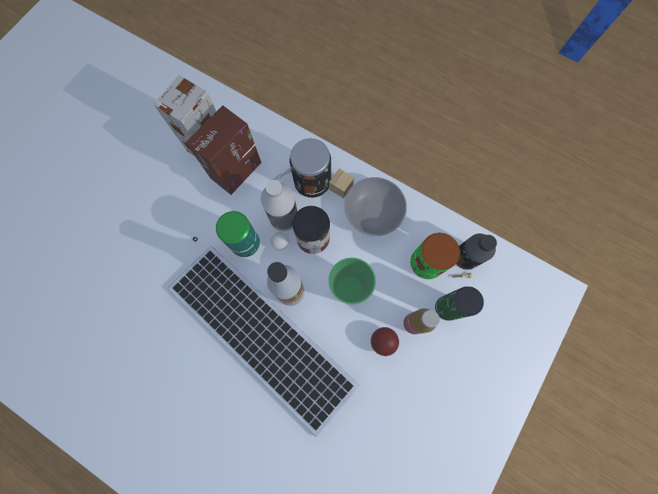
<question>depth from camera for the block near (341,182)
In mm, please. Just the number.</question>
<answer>845</answer>
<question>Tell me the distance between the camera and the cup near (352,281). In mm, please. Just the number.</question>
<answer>826</answer>
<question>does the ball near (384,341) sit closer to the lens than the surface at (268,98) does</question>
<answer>yes</answer>
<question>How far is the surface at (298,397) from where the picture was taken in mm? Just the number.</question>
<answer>753</answer>
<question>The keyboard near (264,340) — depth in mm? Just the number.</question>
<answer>781</answer>
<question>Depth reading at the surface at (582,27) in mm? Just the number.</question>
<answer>1844</answer>
